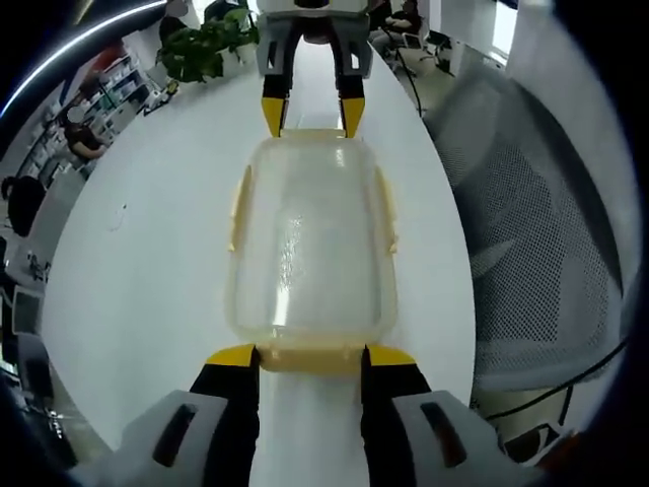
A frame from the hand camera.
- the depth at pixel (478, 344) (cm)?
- about 16.8cm
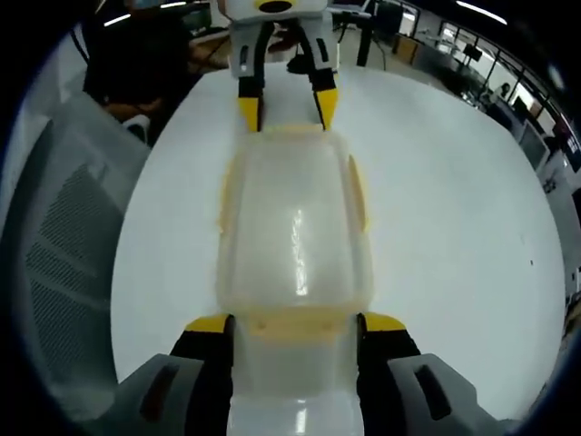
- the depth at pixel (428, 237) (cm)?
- about 14.5cm
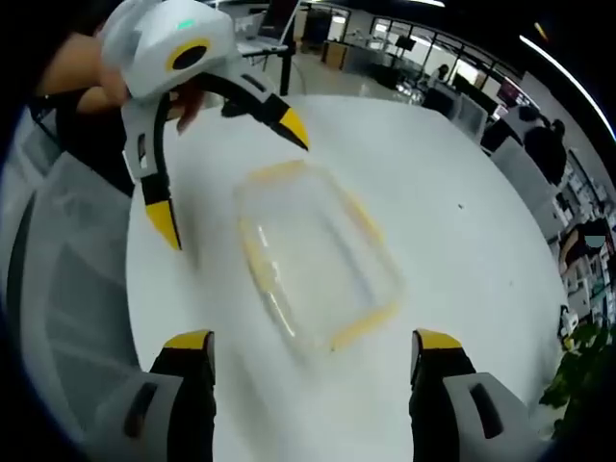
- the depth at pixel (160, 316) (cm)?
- about 17.1cm
